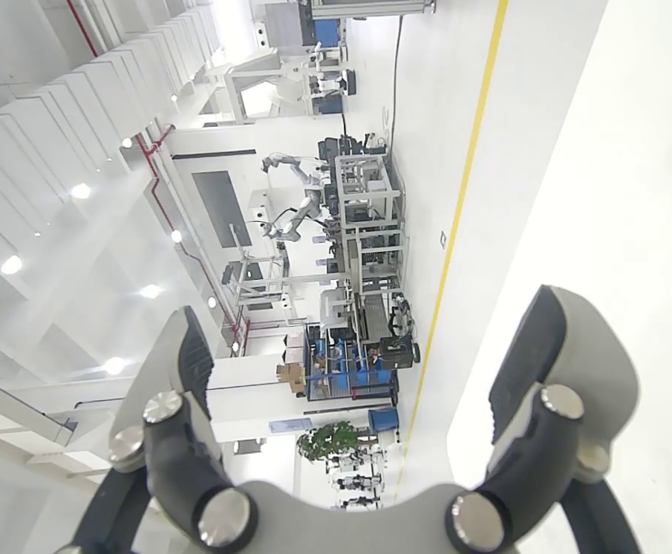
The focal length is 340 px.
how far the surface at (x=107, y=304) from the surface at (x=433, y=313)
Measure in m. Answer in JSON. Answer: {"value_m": 7.62}
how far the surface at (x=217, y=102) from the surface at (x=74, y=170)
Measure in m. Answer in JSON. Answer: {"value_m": 4.10}
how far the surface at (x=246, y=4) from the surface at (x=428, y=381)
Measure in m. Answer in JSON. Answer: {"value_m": 9.12}
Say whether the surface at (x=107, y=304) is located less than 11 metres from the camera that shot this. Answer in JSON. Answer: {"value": true}
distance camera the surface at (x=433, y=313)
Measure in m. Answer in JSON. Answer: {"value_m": 3.33}
